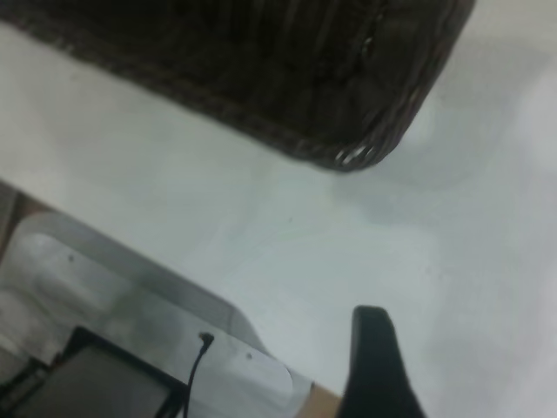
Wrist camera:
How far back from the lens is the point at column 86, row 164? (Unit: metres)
The point at column 86, row 164 is at a depth of 0.410 metres.
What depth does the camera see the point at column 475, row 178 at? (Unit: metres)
The estimated depth of the point at column 475, row 178 from the camera is 0.363 metres.
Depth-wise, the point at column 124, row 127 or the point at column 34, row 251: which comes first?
Of the point at column 124, row 127 and the point at column 34, row 251, the one in front from the camera's view is the point at column 124, row 127.
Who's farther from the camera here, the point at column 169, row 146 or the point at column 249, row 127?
Looking at the point at column 169, row 146 and the point at column 249, row 127, the one further back is the point at column 169, row 146.
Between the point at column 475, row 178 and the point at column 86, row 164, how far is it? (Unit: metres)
The Euclidean distance from the point at column 86, row 164 to the point at column 475, row 178 measures 0.286 metres.
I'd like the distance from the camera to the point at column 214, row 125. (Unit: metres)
In this image, the depth of the point at column 214, row 125 is roughly 0.386 metres.
